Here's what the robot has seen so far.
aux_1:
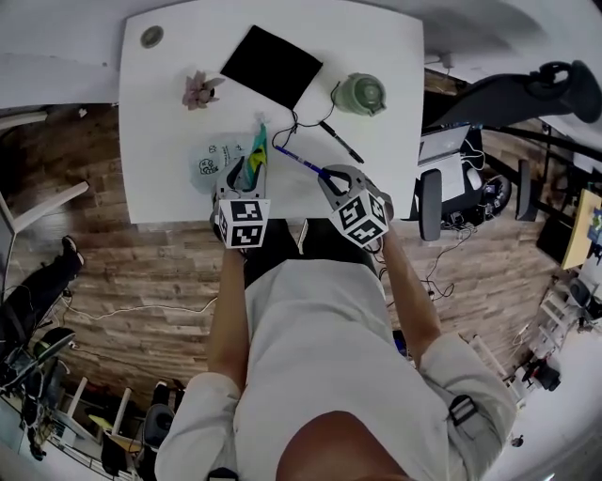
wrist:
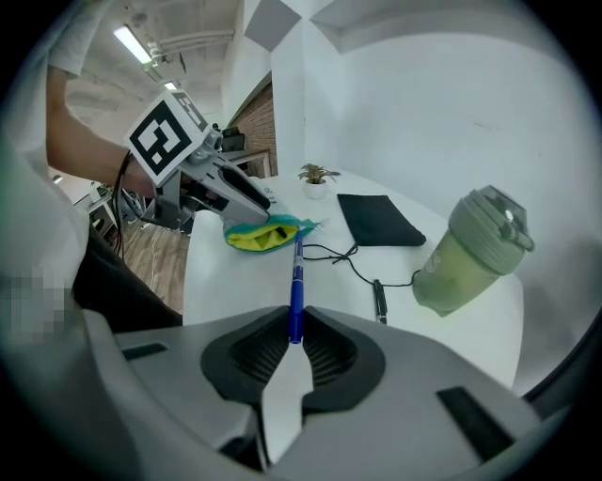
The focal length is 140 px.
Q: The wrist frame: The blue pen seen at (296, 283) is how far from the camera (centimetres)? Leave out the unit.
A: 12.5
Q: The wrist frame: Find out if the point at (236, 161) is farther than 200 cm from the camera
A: No
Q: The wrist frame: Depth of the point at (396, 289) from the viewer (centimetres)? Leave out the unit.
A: 16.5
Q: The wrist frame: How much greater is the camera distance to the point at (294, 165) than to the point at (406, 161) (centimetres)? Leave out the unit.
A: 37.2
